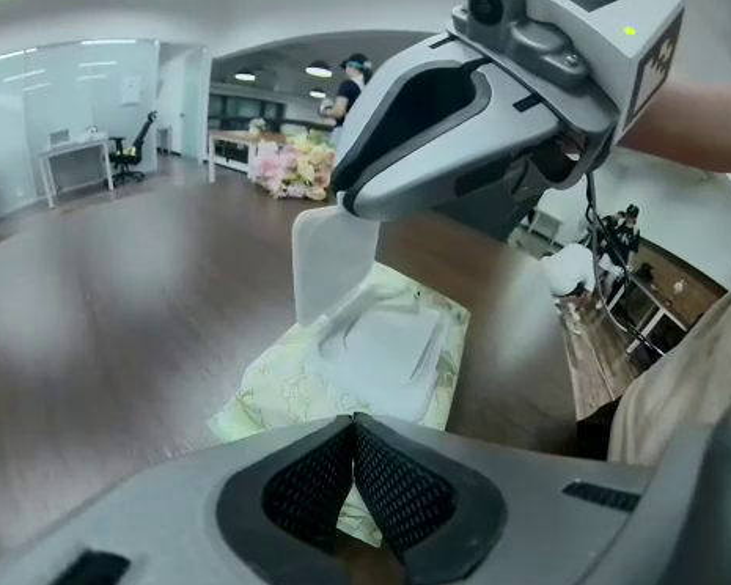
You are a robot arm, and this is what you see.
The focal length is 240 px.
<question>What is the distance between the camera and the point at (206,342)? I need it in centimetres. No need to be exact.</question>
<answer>Measured from the camera, the point at (206,342) is 17 cm away.</answer>
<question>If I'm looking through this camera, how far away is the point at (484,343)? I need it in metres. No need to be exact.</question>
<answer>The point at (484,343) is at a depth of 0.26 m.</answer>
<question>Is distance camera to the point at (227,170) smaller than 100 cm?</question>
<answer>Nope</answer>
